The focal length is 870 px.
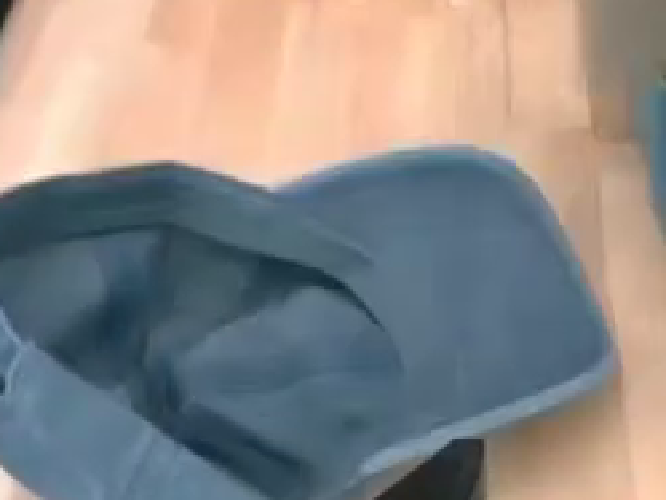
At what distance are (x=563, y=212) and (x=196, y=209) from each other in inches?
7.36

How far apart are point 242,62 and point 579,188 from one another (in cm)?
24.3

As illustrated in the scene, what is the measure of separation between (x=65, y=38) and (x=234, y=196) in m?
0.27

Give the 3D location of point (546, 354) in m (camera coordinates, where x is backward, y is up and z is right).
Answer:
(-0.390, -0.048, 0.099)

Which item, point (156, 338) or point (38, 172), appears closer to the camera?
point (156, 338)

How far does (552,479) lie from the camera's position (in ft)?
1.20

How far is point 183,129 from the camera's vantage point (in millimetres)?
565

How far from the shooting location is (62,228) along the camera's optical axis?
17.34 inches

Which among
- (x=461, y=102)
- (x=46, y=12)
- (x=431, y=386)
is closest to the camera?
(x=431, y=386)

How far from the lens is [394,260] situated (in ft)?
1.43

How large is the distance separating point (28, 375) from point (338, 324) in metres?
0.14

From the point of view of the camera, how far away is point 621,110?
19.34 inches

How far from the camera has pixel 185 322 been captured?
0.45 m

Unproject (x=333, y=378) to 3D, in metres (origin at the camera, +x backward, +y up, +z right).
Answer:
(-0.417, -0.061, 0.001)

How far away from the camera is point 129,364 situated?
44.1 centimetres

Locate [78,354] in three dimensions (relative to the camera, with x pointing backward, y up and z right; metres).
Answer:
(-0.436, -0.050, -0.115)

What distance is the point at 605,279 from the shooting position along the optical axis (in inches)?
16.70

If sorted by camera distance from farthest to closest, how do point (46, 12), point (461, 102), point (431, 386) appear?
point (46, 12), point (461, 102), point (431, 386)

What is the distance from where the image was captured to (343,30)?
591 millimetres

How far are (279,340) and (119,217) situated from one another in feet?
0.32

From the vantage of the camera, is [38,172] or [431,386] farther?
[38,172]

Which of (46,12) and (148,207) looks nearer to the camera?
(148,207)

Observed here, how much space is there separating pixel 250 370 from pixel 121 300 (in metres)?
0.07
